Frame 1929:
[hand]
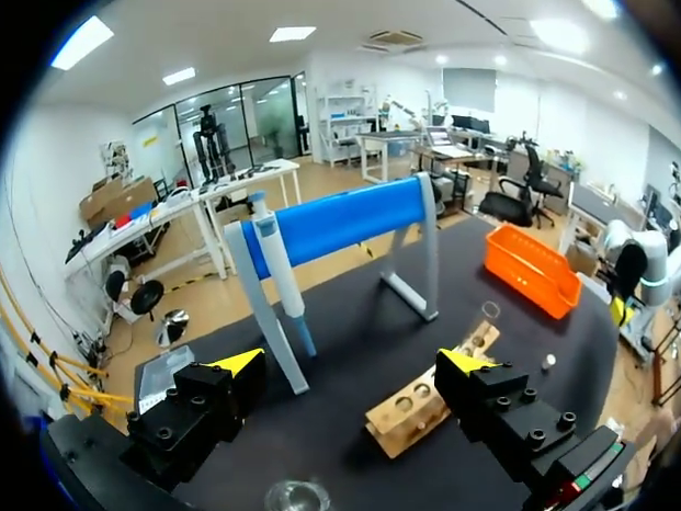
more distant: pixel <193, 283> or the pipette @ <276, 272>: pixel <193, 283>
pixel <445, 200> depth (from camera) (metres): 2.53
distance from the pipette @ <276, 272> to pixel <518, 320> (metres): 0.50
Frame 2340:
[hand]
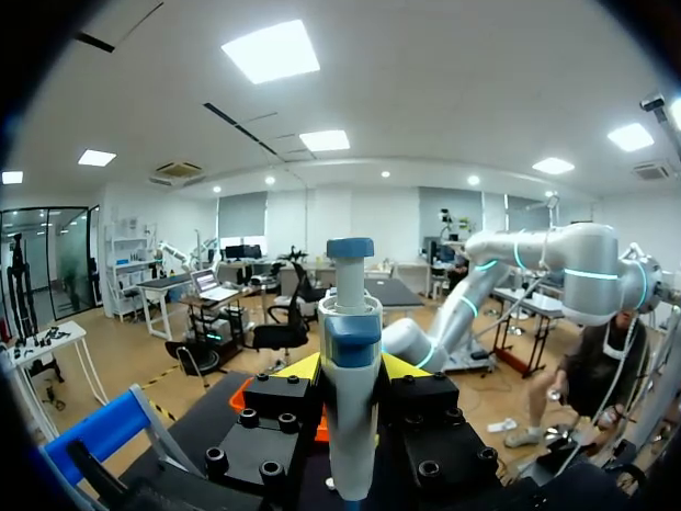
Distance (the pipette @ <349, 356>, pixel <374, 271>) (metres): 3.59
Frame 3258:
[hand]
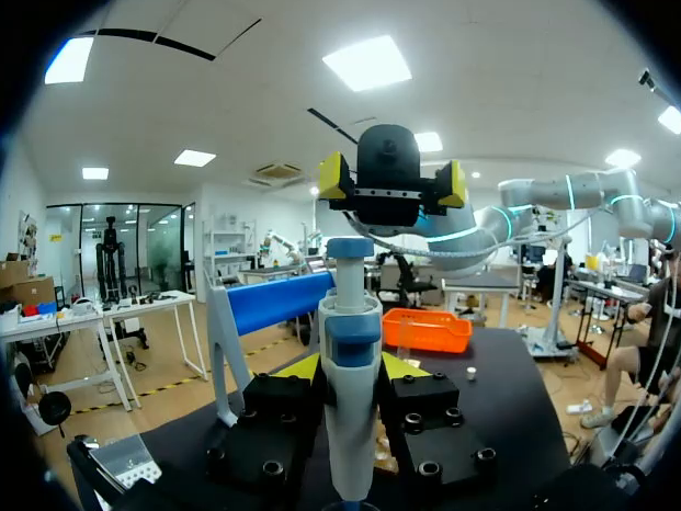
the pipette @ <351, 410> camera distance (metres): 0.10
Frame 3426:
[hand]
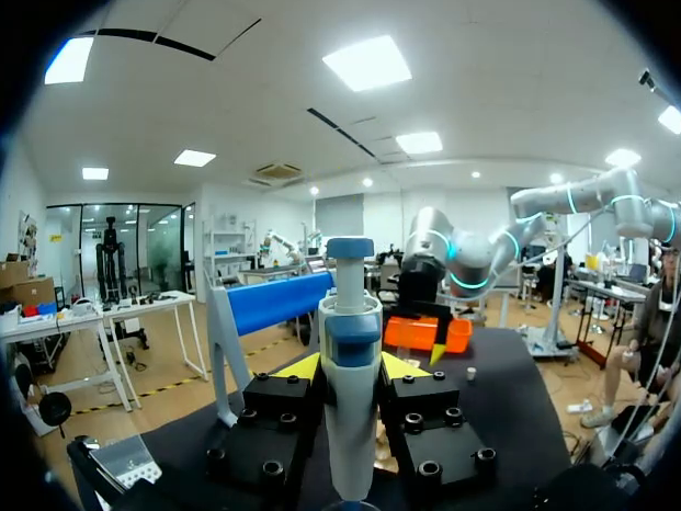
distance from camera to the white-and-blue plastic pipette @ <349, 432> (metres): 0.09
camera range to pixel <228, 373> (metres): 1.73
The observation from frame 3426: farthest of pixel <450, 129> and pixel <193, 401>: pixel <450, 129>
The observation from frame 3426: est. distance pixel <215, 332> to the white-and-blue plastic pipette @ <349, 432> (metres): 0.26
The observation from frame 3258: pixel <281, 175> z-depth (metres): 4.52
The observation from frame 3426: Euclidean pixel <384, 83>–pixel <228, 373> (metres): 3.05
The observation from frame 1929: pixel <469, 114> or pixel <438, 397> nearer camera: pixel <438, 397>
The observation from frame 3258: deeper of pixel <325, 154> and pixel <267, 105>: pixel <325, 154>
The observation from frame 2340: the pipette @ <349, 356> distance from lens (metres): 0.08
